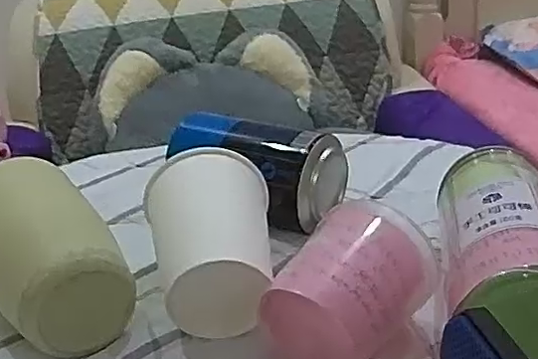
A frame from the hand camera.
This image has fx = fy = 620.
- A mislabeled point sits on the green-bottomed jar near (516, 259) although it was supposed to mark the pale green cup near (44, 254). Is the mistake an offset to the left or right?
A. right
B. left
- A
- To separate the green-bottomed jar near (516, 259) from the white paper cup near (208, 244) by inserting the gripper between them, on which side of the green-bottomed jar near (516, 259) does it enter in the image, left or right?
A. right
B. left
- B
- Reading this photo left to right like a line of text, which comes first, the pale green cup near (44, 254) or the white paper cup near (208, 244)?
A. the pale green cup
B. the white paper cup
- A
